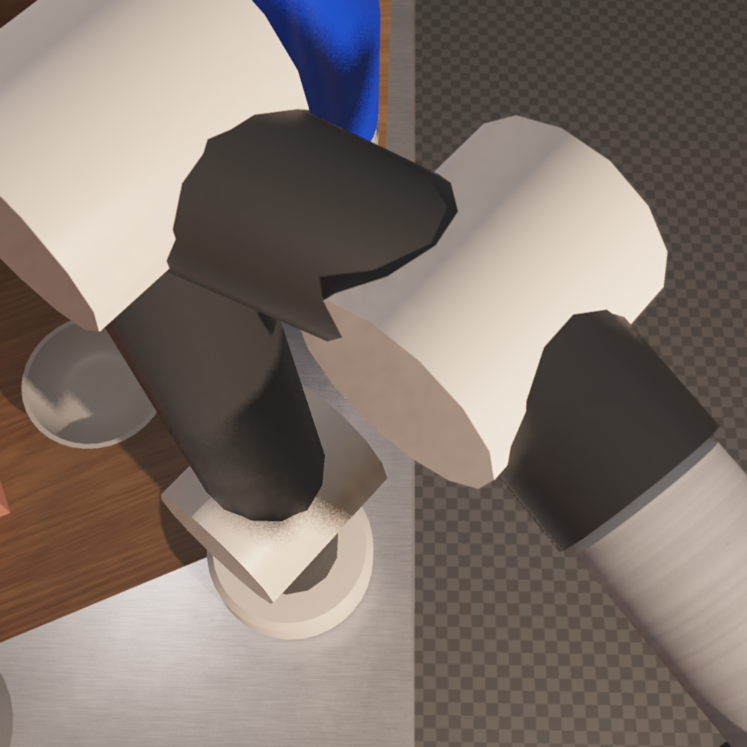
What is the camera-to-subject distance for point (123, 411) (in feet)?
2.21

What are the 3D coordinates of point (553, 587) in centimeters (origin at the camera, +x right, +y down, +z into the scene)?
(23.8, 28.2, 138.0)

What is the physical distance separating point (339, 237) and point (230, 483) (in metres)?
0.18

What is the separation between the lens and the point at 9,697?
0.60 meters

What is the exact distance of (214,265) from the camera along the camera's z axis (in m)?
0.28

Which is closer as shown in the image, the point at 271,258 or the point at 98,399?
the point at 271,258

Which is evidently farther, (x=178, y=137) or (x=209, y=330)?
(x=209, y=330)

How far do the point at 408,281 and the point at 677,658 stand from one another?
0.12 metres

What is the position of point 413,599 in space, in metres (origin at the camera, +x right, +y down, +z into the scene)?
(0.024, 0.136, 0.632)

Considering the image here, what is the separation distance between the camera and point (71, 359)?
68.4 cm

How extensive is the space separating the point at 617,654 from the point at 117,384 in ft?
2.94

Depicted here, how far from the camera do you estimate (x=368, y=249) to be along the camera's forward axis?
27.3cm

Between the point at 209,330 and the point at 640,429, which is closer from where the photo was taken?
the point at 640,429

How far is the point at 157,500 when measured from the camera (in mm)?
653

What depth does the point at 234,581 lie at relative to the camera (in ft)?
1.96

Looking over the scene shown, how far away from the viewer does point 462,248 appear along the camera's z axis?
27.4 centimetres

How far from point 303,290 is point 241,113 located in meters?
0.05

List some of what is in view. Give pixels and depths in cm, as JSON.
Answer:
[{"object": "bowl", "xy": [83, 390], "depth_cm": 67.7}]
